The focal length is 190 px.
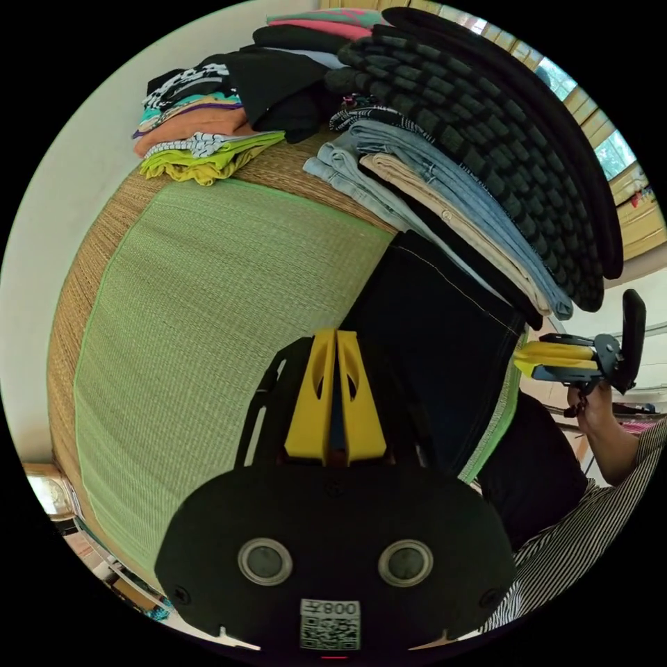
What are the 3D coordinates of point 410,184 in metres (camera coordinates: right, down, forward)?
(0.091, -0.195, 0.189)

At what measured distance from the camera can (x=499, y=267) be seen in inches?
8.20

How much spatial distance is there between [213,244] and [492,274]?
405mm

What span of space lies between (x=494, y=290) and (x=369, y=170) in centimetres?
25.3

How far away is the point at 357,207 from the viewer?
248mm

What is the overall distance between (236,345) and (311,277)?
123 mm

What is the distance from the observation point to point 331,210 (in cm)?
24.6

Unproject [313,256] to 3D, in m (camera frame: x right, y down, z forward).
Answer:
(-0.031, -0.106, 0.236)

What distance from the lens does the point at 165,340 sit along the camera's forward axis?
19.9 cm

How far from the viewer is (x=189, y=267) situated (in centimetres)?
21.5

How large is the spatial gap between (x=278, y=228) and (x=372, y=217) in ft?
0.443

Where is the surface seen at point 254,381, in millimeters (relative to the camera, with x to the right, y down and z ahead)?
(-95, 47, 208)

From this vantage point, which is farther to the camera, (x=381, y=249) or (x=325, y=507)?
(x=381, y=249)

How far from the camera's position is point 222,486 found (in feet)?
0.145

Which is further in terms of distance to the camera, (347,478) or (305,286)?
(305,286)

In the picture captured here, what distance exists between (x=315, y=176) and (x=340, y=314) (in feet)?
0.767

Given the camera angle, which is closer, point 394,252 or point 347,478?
point 347,478

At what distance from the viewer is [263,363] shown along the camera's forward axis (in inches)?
8.39

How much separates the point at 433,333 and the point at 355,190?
23.0cm

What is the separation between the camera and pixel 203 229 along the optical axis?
8.90 inches

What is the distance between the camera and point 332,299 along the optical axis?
22.8cm
